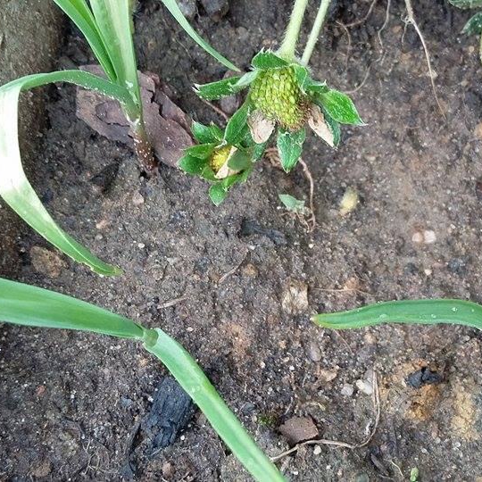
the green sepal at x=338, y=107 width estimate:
0.3 in
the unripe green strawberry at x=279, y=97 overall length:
0.8 in
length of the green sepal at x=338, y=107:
0.7 in
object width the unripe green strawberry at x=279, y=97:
0.6 in
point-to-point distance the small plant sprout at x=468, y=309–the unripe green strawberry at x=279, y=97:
3.4 in
